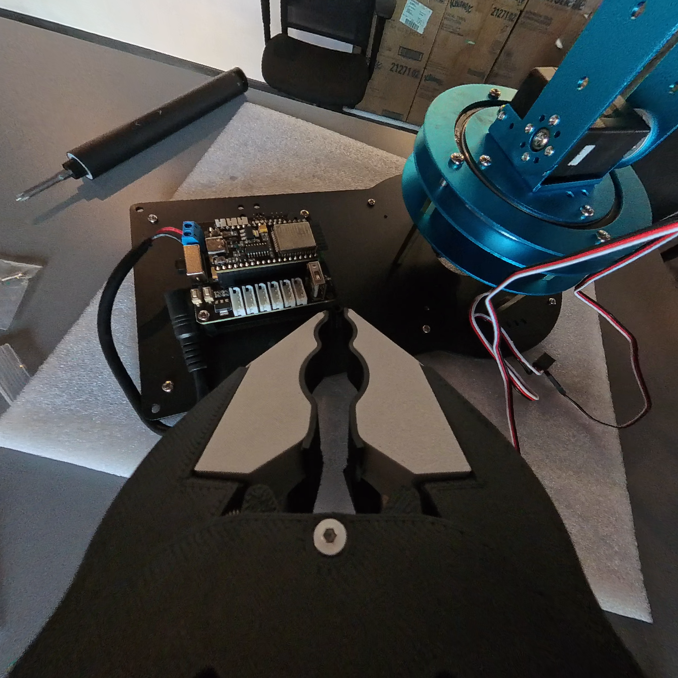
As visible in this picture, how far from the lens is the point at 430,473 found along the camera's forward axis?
0.211ft

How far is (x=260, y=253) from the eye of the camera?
5.36 inches

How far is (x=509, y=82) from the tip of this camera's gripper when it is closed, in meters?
2.628

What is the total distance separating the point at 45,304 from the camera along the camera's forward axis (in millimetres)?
149

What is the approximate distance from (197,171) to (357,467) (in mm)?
223

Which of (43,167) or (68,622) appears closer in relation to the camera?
(68,622)

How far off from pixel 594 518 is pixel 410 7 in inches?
97.21

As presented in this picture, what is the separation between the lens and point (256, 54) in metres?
1.808

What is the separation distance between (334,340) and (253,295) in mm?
50

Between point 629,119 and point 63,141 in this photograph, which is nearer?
point 629,119

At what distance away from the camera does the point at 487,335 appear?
0.178 metres

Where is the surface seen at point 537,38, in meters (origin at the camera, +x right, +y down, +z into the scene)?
(1.160, -1.754, 1.662)

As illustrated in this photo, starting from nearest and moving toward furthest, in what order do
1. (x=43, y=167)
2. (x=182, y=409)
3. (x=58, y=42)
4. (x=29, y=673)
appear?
(x=29, y=673)
(x=182, y=409)
(x=43, y=167)
(x=58, y=42)

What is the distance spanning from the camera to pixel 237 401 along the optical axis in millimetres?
83

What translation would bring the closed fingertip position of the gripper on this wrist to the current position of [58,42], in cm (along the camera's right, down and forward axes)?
(-22.8, -22.7, 7.9)

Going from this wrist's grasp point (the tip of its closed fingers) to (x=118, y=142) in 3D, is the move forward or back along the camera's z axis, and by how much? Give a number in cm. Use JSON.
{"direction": "forward", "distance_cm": 3.1}

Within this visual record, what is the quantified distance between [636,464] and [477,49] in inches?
98.62

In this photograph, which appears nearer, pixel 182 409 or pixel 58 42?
pixel 182 409

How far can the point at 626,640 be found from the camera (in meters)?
0.135

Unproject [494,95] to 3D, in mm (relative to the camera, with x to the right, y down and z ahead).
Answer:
(84, -131, 153)

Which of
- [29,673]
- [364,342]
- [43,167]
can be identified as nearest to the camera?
[29,673]

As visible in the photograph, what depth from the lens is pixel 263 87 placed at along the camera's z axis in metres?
1.896

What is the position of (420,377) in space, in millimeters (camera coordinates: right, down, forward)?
(26, 12, 91)

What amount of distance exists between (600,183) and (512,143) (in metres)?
0.056

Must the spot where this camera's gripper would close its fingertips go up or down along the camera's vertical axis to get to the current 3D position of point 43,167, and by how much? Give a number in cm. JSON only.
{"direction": "up", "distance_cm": 9.5}

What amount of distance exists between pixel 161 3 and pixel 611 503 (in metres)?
2.784

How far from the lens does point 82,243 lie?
16.7 centimetres
